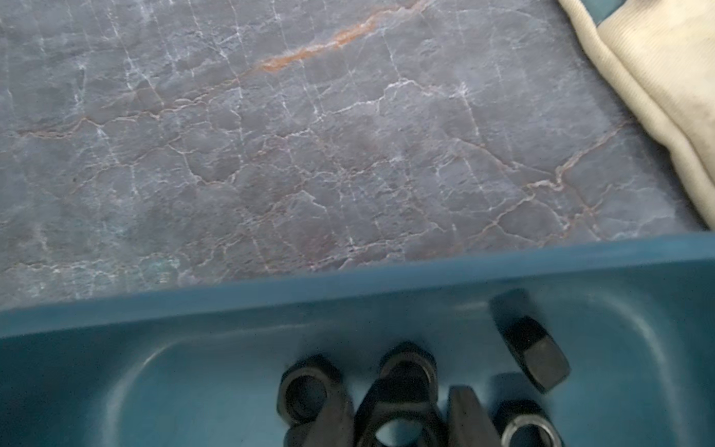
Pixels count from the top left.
The z-distance from the camera to the surface at (x=644, y=393) is 12.0 centimetres.
How much farther the surface at (x=96, y=128) is than the surface at (x=261, y=434) from the camera: 2.5 centimetres.
Measured from the camera, the closer of the surface at (x=106, y=46) and the surface at (x=447, y=81) is the surface at (x=447, y=81).
